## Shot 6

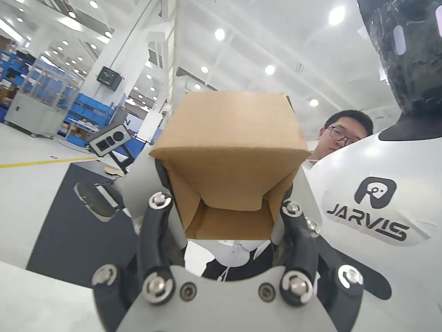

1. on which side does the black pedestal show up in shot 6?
Left
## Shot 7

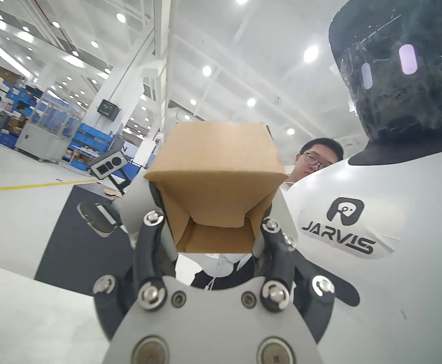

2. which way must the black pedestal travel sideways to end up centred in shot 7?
Right
